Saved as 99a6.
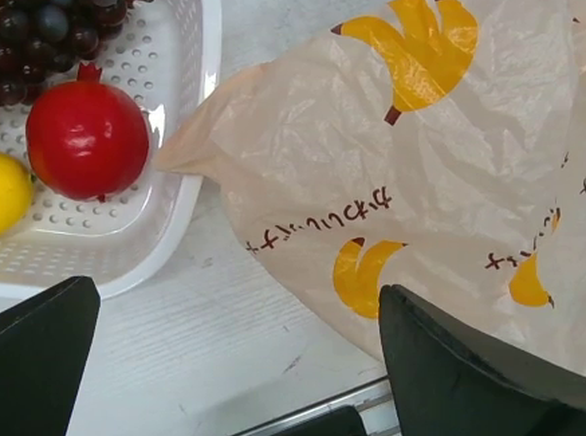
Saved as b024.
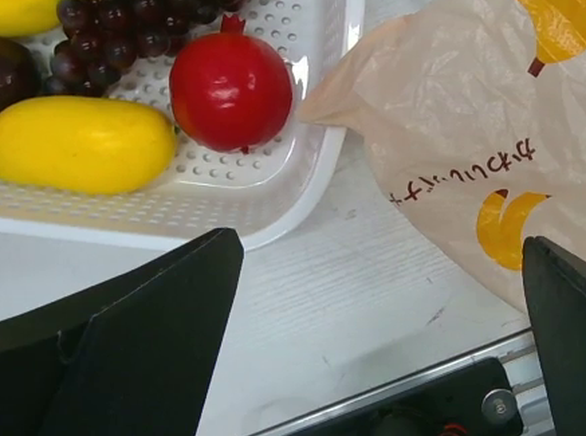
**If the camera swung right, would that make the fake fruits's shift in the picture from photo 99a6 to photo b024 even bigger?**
no

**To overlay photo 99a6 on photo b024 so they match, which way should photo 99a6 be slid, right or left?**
right

